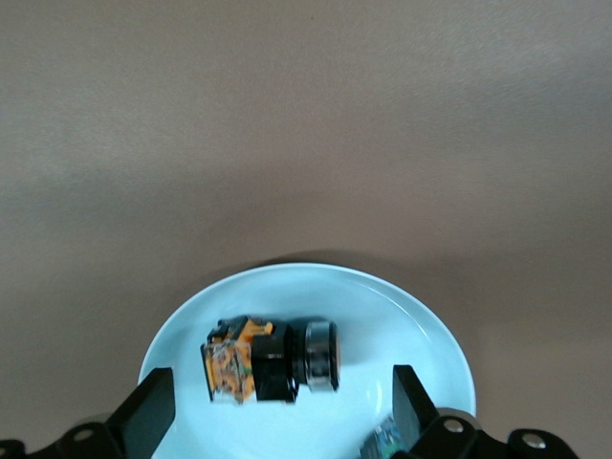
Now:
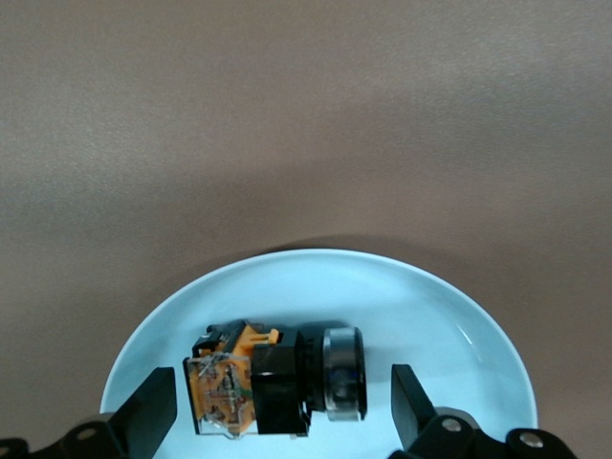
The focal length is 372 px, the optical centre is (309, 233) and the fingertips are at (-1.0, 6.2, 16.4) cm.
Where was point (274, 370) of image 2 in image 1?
[268, 354]
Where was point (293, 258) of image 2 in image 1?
[285, 269]
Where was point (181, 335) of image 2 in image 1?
[198, 326]
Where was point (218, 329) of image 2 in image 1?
[226, 323]
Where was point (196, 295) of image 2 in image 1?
[210, 297]
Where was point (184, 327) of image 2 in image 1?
[201, 320]
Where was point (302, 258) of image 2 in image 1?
[292, 269]
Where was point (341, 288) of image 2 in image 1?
[322, 291]
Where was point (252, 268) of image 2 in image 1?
[254, 276]
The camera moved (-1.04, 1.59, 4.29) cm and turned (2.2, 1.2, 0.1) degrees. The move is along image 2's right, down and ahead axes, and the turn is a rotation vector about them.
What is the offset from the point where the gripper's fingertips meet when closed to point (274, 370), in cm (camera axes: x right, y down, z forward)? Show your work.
Match in image 1: (268, 354)
Lens distortion: small
Corrected for the turn = (268, 354) rotated by (-2.2, -1.2, -0.1) degrees = (260, 370)
Disparity in x = 260 - 274 = -14 px
Pixels from centre = 260 - 309 = -49 px
Depth = (focal length * move right - pixels from centre * move ahead) / disparity = (372 * (-1.04) - (-49) * 4.29) / (-14) = (-386.88 - (-210.21)) / (-14) = -176.67 / (-14) = 12.6 cm
Right of the camera = (x - centre x) * depth / focal length = (274 - 309) * 12.6 / 372 = -1.2 cm
Down from the camera = (y - centre y) * depth / focal length = (370 - 233) * 12.6 / 372 = 4.6 cm
Offset = (right, down, depth) - fingertips = (-1.2, 4.6, 12.6) - (-1.0, 6.2, 16.4) = (-0.2, -1.6, -3.8) cm
Is that point where the fingertips would close? no
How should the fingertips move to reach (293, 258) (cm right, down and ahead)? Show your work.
Match in image 1: (285, 269)
Lens distortion: small
Corrected for the turn = (285, 269) rotated by (-2.2, -1.2, -0.1) degrees = (277, 284)
Disparity in y = 284 - 258 = 26 px
Pixels from centre = 284 - 233 = 51 px
Depth = (focal length * move down - pixels from centre * move ahead) / disparity = (372 * 1.59 - 51 * 4.29) / 26 = (591.48 - 218.79) / 26 = 372.69 / 26 = 14.3 cm
Right of the camera = (x - centre x) * depth / focal length = (293 - 309) * 14.3 / 372 = -0.6 cm
Down from the camera = (y - centre y) * depth / focal length = (258 - 233) * 14.3 / 372 = 1.0 cm
Offset = (right, down, depth) - fingertips = (-0.6, 1.0, 14.3) - (-1.0, 6.2, 16.4) = (0.4, -5.2, -2.1) cm
Is that point where the fingertips would close? no
